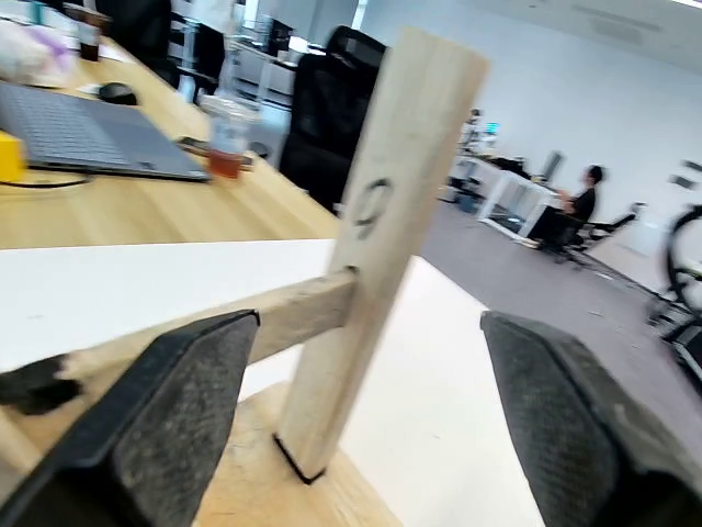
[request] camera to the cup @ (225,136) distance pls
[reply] Around 598mm.
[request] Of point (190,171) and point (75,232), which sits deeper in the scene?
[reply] Point (190,171).
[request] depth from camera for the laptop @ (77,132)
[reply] Around 512mm.
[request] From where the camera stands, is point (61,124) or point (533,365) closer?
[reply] Point (533,365).
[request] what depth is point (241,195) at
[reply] Around 588mm.
